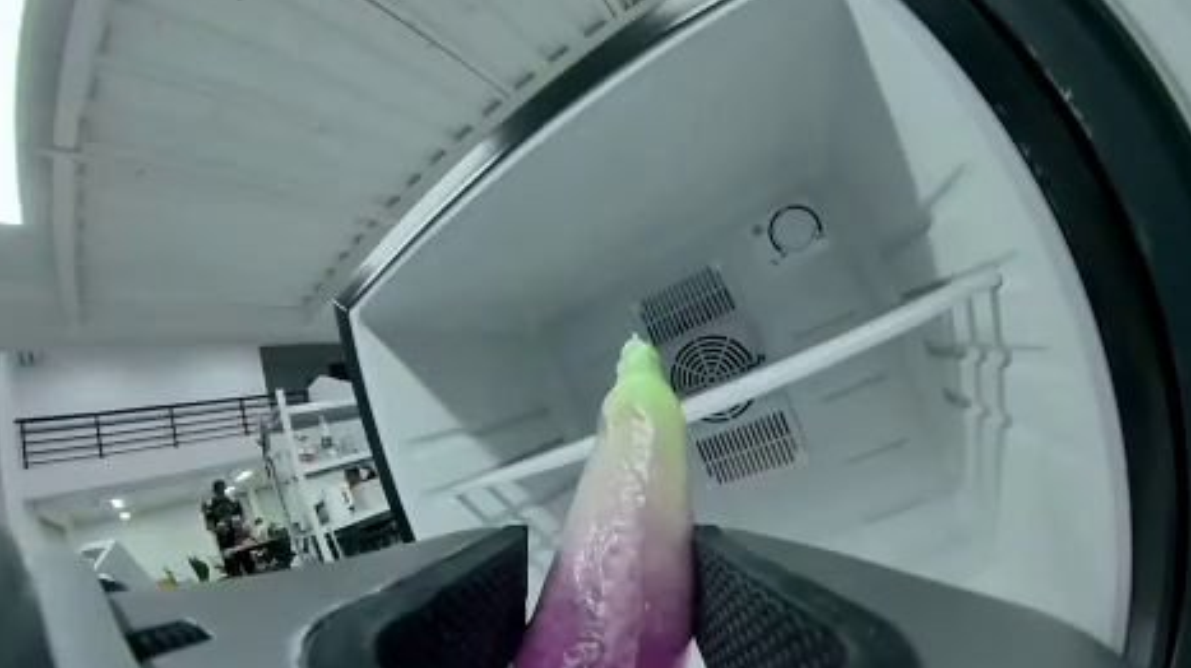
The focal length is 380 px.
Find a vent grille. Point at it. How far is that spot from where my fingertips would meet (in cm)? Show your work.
Where the fingertips would meet: pixel (583, 520), depth ≈ 10.7 cm
Vent grille: pixel (761, 444), depth ≈ 32.9 cm
Forward = object depth − fingertip depth = 32.9 − 10.7 = 22.2 cm
Right of the fingertips ≈ 14.6 cm
Down from the fingertips ≈ 4.3 cm
Straight-line distance = √(forward² + right² + down²) = √(22.2² + 14.6² + 4.3²) = 26.9 cm
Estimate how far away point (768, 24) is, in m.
0.146
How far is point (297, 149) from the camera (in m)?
1.642
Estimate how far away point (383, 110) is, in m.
1.725
